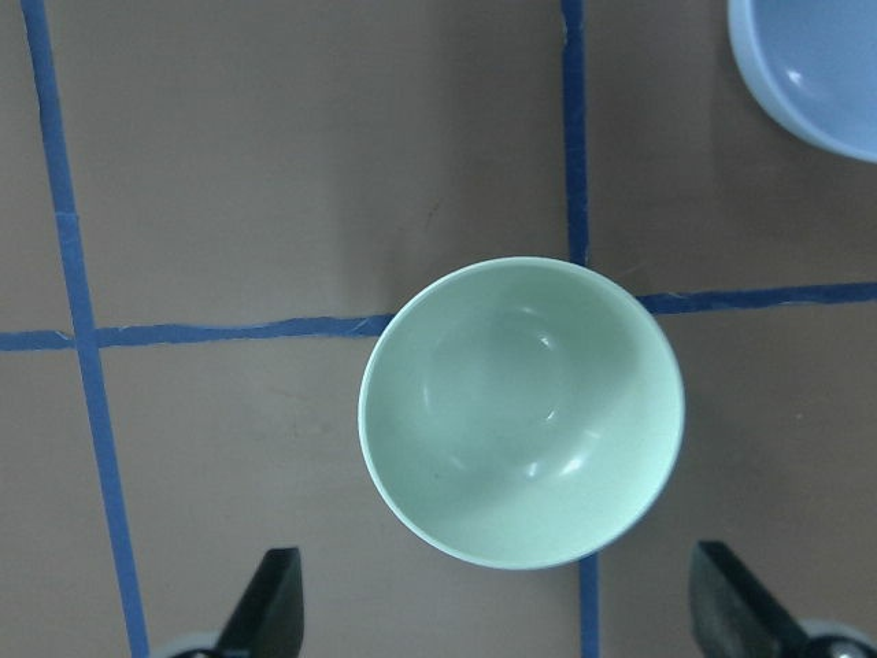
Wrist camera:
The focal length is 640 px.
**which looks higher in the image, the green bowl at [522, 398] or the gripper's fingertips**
The green bowl at [522, 398] is higher in the image.

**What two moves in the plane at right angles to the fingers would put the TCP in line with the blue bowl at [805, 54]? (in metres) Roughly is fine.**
Correction is 0.15 m to the right and 0.17 m up.

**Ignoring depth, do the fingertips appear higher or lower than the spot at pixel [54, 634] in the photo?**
In the photo, the fingertips appear higher than the spot at pixel [54, 634].

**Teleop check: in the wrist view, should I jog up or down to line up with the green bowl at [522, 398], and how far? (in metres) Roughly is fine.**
You need 0.01 m up.

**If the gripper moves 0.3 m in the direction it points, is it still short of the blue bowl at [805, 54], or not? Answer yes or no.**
no

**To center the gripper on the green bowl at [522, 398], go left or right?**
Right, I think.

